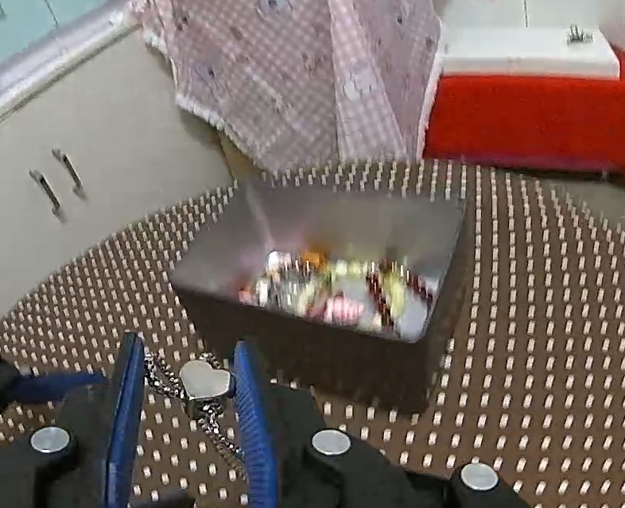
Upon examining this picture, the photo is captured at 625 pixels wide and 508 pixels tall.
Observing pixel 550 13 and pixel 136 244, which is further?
pixel 550 13

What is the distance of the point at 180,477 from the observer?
0.776 ft

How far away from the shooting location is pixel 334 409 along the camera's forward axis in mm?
254

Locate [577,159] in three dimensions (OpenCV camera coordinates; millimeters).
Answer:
(810, -258, 1297)

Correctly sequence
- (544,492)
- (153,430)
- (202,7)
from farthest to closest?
(202,7) → (153,430) → (544,492)

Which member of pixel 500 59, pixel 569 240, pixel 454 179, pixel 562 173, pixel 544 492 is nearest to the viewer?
pixel 544 492

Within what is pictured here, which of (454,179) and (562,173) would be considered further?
(562,173)

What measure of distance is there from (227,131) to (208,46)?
0.24 m

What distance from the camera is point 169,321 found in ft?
1.07

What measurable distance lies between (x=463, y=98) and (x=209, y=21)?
0.73 metres

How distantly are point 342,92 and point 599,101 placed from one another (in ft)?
2.59

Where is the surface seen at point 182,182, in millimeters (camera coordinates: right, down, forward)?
(-324, -181, 1196)

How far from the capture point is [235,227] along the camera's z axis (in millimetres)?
303

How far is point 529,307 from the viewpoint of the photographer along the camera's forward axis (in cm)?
27.4

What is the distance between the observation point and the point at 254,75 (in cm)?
105.9

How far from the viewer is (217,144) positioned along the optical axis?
4.276ft

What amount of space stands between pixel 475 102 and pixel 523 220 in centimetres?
110.9

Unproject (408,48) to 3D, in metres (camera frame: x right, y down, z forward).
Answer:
(0.274, -0.523, 1.199)

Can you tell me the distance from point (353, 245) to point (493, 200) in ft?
0.39

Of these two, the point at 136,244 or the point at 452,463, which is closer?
the point at 452,463

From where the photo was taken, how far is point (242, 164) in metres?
1.29

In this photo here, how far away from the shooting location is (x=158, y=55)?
1.05 m

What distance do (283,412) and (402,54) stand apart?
124.3 centimetres
